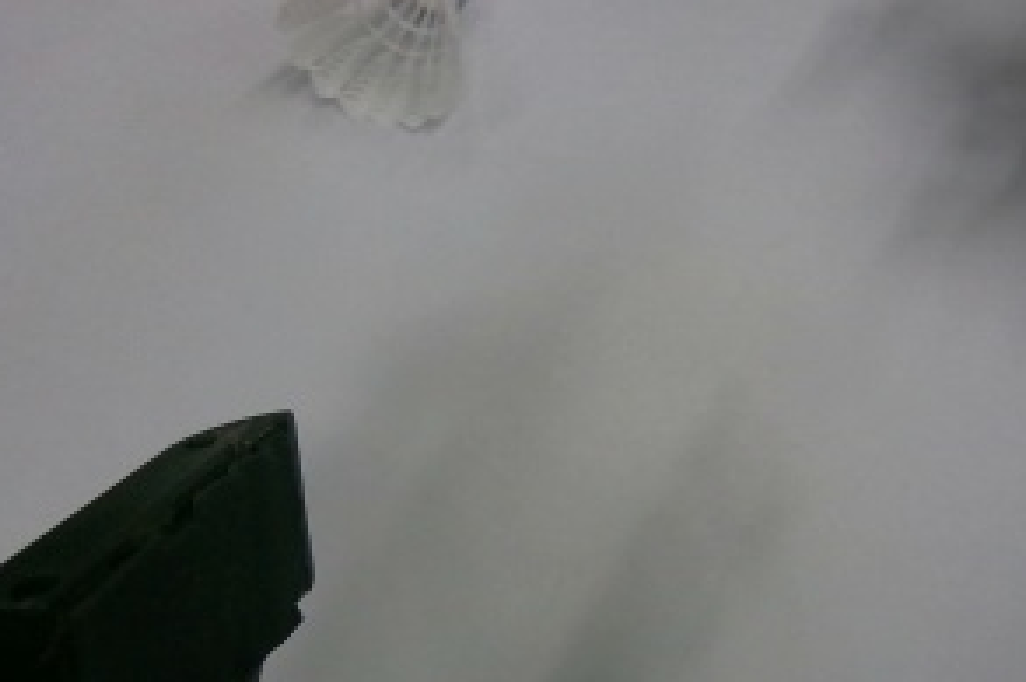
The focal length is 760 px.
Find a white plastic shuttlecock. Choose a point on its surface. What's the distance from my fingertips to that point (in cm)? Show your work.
Where the fingertips would meet: pixel (674, 467), depth ~ 11.4 cm
White plastic shuttlecock: pixel (376, 47), depth ~ 28.7 cm
Forward = object depth - fingertip depth = 28.7 - 11.4 = 17.3 cm
Right of the fingertips ~ -9.8 cm
Down from the fingertips ~ -14.8 cm
Distance = sqrt(forward**2 + right**2 + down**2) = sqrt(17.3**2 + (-9.8)**2 + (-14.8)**2) = 24.8 cm
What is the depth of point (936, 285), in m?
0.262
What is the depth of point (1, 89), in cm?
26.7
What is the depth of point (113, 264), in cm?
24.4
